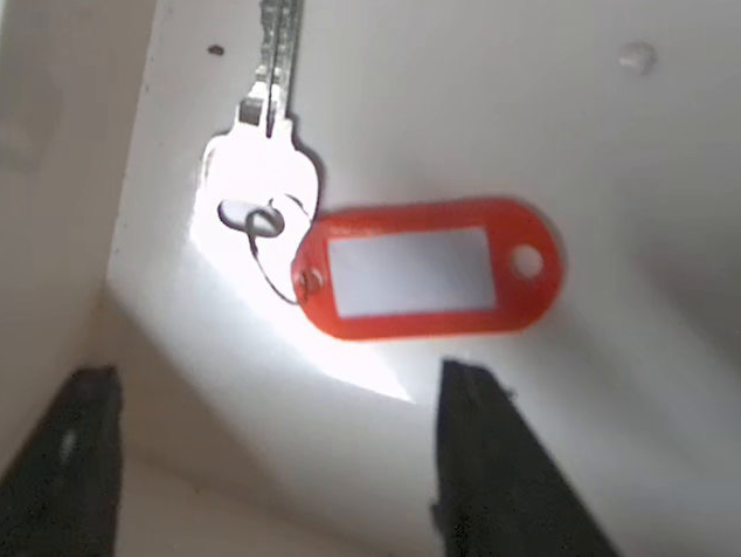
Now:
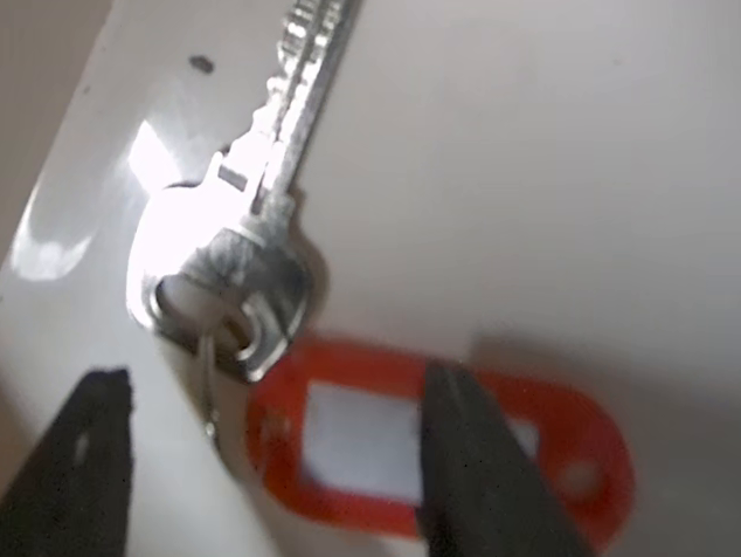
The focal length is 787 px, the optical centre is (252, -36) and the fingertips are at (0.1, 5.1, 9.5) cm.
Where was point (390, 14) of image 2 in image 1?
out of view
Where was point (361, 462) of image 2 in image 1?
[378, 292]
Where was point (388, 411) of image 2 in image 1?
[390, 248]
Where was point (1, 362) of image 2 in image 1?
[125, 294]
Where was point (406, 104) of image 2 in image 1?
[348, 38]
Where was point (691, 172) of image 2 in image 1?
[535, 32]
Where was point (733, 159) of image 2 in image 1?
[552, 16]
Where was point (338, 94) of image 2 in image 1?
[304, 43]
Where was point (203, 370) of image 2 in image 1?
[257, 257]
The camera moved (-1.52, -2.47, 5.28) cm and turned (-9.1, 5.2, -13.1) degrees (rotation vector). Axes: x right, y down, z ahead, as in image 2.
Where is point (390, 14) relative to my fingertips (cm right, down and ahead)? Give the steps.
Same point in image 1: out of view, so can't triangulate
Depth by eye ≈ 9.8 cm
Right of the camera = (x - centre x) · depth / focal length = (390 - 252) · 9.8 / 787 = 1.7 cm
Down from the camera = (y - centre y) · depth / focal length = (14 - (-36)) · 9.8 / 787 = 0.6 cm
From the fingertips = (right, down, depth) - fingertips = (1.7, 0.6, 9.8) - (0.1, 5.1, 9.5) = (1.6, -4.5, 0.3) cm
Would closing now pinch that exact spot? no
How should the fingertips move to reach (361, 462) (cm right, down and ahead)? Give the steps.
Same point in image 1: (378, 292)
Lens distortion: small
With the camera's turn undone = (378, 292) rotated by (9.1, -5.2, 13.1) degrees = (242, 163)
Disparity in y = 163 - 462 = -299 px
Pixels from centre = 163 - (-36) = 199 px
Depth = (focal length · move down - pixels from centre · move ahead) / disparity = (787 · (-2.47) - 199 · 5.28) / (-299) = (-1943.89 - 1050.72) / (-299) = -2994.61 / (-299) = 10.0 cm
Right of the camera ≈ 1.4 cm
Down from the camera ≈ 5.9 cm
From the fingertips = (right, down, depth) - fingertips = (1.4, 5.9, 10.0) - (0.1, 5.1, 9.5) = (1.3, 0.8, 0.5) cm
Would closing now pinch that exact spot? yes
